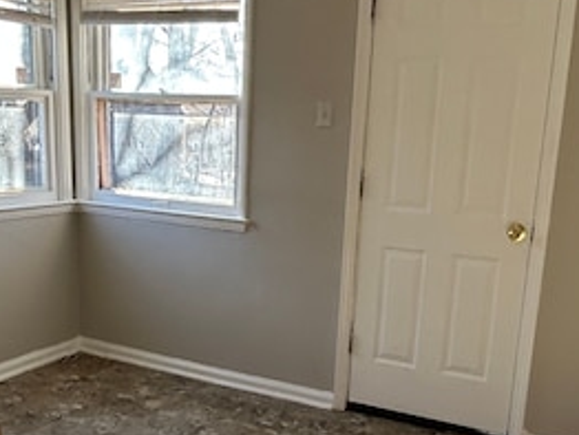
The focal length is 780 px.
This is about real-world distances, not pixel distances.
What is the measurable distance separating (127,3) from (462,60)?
1794mm

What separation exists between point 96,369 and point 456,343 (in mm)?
1968

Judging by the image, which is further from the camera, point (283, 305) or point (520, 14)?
point (283, 305)

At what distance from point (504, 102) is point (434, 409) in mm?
1379

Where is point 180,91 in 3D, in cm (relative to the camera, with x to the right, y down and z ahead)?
(-56, -63, 409)

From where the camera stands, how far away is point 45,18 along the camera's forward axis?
4.17 m

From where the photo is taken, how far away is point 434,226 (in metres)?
3.48

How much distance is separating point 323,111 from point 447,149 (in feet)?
1.96

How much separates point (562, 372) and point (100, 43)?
9.41 ft

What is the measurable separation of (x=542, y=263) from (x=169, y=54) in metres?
2.13

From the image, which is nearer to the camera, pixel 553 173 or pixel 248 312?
pixel 553 173

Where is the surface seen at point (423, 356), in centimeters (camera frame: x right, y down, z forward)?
(61, 64, 356)

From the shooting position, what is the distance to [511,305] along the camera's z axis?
334cm

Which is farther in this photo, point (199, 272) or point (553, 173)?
point (199, 272)

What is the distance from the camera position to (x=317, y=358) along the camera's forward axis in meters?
3.79

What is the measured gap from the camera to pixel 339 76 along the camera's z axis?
3604 mm

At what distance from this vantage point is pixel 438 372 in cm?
353

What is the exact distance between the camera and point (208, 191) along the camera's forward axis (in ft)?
13.4

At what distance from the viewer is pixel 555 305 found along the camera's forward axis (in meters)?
3.25

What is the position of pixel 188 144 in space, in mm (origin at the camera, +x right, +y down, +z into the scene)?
(-525, -366, 4125)

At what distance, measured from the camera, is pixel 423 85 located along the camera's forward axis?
344cm
